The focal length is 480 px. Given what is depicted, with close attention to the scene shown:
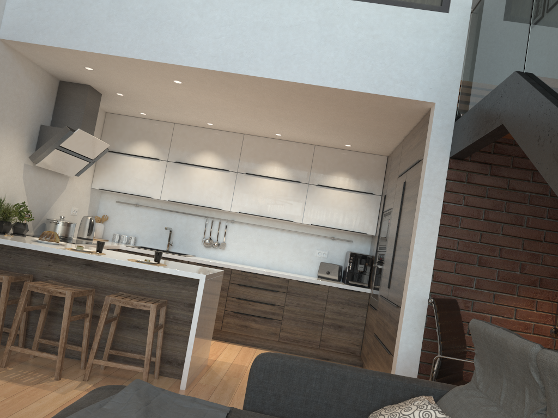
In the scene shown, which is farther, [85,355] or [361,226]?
[361,226]

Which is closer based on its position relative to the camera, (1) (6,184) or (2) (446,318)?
(2) (446,318)

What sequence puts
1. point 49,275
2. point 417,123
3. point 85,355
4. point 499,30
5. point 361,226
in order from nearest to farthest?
point 499,30, point 85,355, point 49,275, point 417,123, point 361,226

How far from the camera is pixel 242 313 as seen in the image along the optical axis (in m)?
5.34

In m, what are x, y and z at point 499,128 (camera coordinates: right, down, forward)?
(1.23, -0.45, 2.68)

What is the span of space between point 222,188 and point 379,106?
2.43 metres

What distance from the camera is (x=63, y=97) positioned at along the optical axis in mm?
4776

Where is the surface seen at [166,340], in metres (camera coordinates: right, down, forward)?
(-0.88, 1.04, 3.79)

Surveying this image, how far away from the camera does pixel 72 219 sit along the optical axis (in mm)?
5508

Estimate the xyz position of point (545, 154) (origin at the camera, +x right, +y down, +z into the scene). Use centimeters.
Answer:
(113, -23, 204)

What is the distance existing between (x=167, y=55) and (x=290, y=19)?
3.24ft

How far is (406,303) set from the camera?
3.49m

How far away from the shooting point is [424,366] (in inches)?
136

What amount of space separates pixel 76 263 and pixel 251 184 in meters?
2.38

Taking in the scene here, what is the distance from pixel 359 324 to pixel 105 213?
341 cm

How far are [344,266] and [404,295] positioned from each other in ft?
7.34

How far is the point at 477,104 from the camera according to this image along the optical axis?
309 centimetres

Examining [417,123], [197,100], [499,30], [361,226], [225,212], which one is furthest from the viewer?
[225,212]

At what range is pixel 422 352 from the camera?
3.46 meters

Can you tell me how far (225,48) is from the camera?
3725 millimetres

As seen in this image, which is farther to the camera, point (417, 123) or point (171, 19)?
point (417, 123)

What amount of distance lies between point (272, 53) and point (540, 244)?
2.43 metres

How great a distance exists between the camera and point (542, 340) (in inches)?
135
